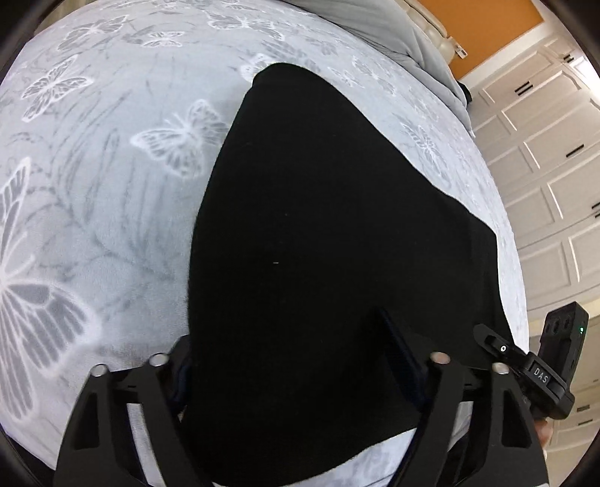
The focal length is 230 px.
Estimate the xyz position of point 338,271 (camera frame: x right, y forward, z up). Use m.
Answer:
(0.020, 0.124, -0.011)

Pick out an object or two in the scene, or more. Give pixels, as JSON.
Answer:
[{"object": "grey butterfly-print blanket", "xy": [93, 187]}, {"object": "folded grey duvet", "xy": [412, 38]}]

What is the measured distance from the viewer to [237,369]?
86 millimetres

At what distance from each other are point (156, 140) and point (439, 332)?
0.810 ft

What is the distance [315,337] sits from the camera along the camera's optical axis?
0.106 meters

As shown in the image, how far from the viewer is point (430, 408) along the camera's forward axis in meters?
0.048

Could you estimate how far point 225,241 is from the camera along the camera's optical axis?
0.347 ft

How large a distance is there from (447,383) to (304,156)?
5.59 inches

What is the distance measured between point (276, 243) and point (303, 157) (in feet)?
0.209

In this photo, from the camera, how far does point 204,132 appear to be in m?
0.137

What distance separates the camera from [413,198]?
0.187 metres

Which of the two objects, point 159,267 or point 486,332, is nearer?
point 159,267

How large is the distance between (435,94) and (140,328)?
1291 mm

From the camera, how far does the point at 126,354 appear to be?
79 millimetres

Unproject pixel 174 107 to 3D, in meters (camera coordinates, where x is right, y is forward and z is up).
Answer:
(-0.096, 0.131, 0.109)

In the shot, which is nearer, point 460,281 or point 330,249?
point 330,249

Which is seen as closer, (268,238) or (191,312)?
(191,312)

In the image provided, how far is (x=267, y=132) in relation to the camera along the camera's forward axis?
0.443 feet
